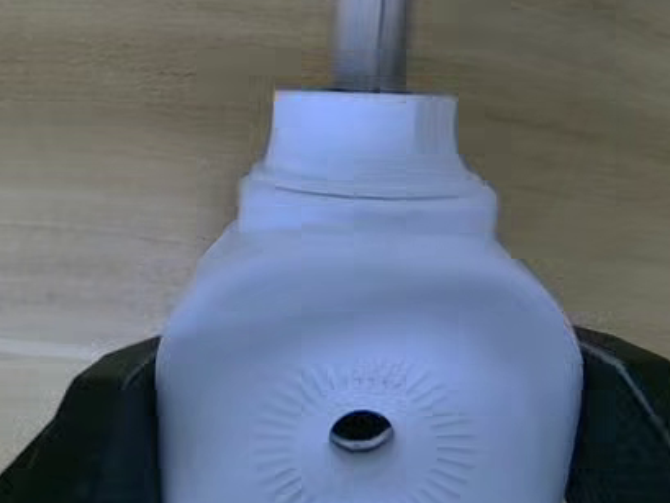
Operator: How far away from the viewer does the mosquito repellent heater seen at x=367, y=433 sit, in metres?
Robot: 0.085 metres.
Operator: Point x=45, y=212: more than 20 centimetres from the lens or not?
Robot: no
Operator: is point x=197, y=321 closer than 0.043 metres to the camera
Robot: no
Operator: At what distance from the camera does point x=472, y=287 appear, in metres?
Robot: Estimated at 0.079 metres.
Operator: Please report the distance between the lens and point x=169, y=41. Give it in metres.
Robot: Around 0.122 metres.
